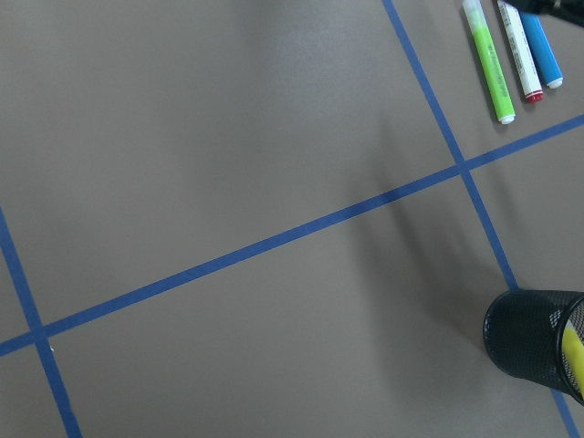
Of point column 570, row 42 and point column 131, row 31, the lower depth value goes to point column 131, row 31.
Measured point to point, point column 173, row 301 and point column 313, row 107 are 21.6 cm apart.
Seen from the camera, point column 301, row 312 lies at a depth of 37.3 cm.
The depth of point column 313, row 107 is 39.8 cm.
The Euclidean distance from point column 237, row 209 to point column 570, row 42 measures 39.7 cm.
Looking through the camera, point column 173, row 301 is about 36.0 cm away.
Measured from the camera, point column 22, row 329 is 34.1 cm away.
